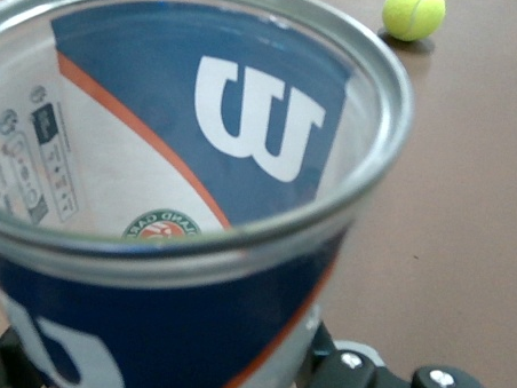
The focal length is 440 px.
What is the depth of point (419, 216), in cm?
33.3
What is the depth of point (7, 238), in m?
0.074
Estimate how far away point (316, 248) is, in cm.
9.3
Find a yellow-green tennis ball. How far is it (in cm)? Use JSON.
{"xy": [414, 8], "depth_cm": 49.9}
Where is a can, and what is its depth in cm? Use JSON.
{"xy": [152, 149], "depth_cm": 16.7}
